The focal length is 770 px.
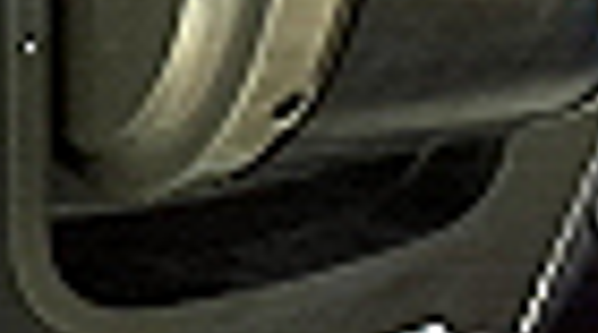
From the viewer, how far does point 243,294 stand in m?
0.23

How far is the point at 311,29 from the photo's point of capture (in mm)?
142

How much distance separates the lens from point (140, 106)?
0.492 feet

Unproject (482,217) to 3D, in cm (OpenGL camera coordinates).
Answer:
(6.7, -2.0, -30.3)

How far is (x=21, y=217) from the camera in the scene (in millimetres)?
168

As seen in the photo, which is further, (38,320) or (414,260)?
(414,260)

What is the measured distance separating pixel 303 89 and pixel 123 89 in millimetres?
36

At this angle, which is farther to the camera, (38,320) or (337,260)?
(337,260)

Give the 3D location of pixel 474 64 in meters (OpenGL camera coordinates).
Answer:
(0.037, 0.022, -0.183)

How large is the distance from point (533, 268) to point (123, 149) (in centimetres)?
27.4

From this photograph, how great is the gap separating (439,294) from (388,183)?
55 millimetres

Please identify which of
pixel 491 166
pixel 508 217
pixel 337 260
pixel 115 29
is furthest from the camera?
pixel 508 217

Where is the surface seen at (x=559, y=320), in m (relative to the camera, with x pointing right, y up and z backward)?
(0.376, -0.230, -1.207)

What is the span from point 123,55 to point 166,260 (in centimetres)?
9.8

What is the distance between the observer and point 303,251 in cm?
26.0

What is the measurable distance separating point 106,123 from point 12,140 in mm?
22

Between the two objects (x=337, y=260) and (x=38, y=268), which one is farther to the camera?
(x=337, y=260)

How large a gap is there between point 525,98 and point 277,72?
94mm

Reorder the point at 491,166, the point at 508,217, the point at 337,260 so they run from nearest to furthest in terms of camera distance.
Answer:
the point at 337,260
the point at 491,166
the point at 508,217

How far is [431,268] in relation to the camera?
0.33 meters

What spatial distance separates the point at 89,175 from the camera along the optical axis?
0.18 m

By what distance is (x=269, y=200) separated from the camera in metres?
0.29

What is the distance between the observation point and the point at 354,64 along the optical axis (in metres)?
0.15
